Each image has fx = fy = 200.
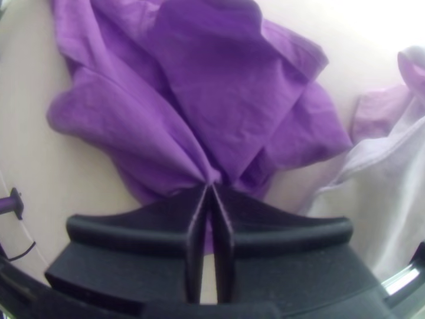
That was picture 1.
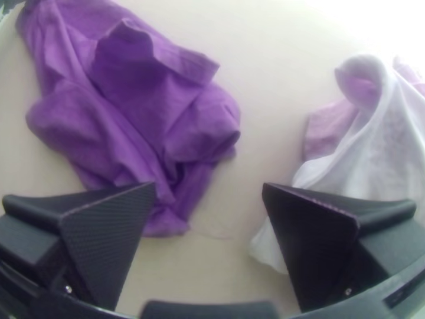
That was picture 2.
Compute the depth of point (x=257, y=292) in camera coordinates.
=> Somewhere near 19.4 cm.
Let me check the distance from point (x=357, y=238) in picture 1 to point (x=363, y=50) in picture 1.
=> The distance is about 19.2 cm.
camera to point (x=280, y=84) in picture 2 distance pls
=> About 20.1 cm.
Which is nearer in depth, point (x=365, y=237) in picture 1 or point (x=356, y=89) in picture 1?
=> Closer: point (x=365, y=237) in picture 1
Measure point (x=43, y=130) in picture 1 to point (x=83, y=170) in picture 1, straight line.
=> ~10.3 cm
